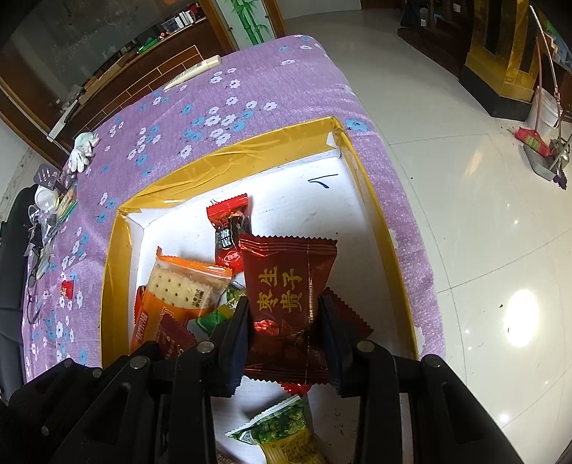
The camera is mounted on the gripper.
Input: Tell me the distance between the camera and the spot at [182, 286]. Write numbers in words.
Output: one hundred forty-nine millimetres
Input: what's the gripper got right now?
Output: It has a dark red packet with yellow writing between its black fingers.
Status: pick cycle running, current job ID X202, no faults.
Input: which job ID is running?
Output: The running job ID is X202.
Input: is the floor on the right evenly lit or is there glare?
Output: Bright glare spot on the tiles
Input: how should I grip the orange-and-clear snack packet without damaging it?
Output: Use a light, even grip so the wrapper doesn't burst and the contents don't get crushed.
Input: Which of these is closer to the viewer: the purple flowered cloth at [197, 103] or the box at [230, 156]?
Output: the box
